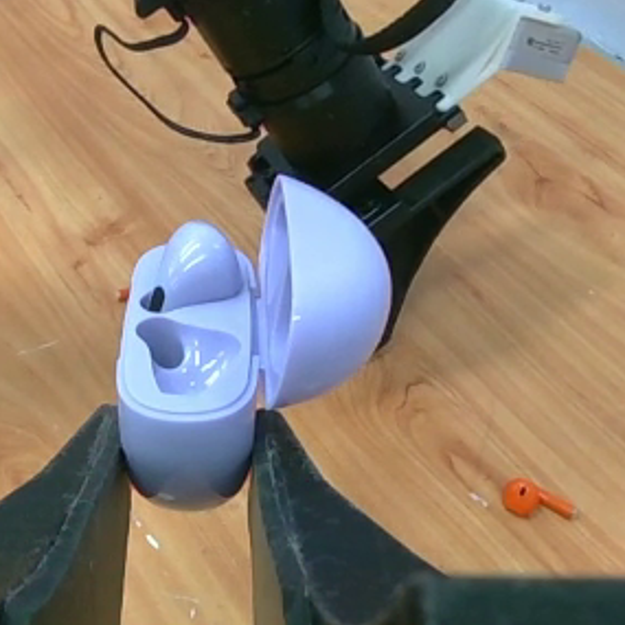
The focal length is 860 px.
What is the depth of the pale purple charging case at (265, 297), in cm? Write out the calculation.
Real size: about 4.7 cm
Opposite edges: (120, 443), (351, 212)
Size in pixels = sqrt((351 - 120)^2 + (443 - 212)^2) = 327 px
Distance = focal length * real size / size in pixels = 860 * 4.7 / 327 = 12.4 cm
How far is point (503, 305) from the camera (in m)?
0.483
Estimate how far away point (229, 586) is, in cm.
36.9
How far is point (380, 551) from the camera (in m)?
0.086
